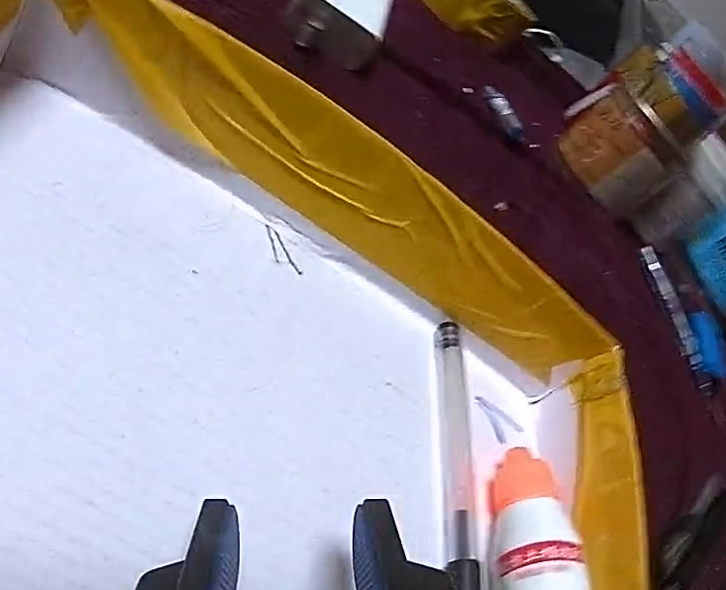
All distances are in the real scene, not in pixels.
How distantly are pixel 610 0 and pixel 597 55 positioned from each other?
17.0 centimetres

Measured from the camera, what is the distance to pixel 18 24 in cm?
14.4

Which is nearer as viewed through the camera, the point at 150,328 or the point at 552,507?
the point at 150,328

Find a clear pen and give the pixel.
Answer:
(454, 436)

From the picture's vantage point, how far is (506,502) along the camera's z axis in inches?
6.70

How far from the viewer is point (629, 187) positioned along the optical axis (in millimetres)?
414

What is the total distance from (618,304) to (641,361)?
40mm

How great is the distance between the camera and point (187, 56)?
161mm

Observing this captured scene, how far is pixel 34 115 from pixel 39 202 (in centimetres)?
3.3

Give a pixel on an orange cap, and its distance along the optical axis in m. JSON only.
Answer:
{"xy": [522, 478], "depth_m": 0.176}

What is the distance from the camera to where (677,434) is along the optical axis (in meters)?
0.333

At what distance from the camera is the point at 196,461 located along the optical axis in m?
0.128

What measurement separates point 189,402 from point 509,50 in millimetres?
520

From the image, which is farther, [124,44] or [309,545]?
[124,44]

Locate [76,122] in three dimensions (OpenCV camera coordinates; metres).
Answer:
(-0.081, -0.052, 0.159)

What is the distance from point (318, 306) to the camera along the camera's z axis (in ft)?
0.586

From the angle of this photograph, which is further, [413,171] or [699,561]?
[699,561]

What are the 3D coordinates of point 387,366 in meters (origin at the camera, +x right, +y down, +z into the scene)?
(0.008, 0.022, 0.184)

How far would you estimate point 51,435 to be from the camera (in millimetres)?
109
